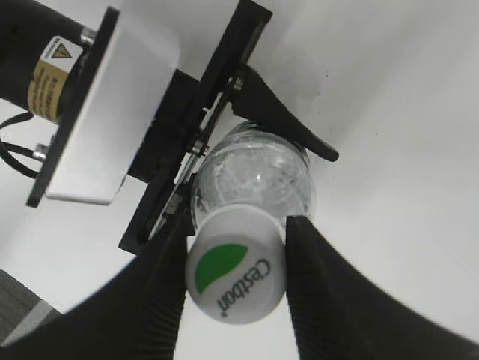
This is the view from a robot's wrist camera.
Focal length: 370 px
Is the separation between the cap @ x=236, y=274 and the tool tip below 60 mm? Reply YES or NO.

YES

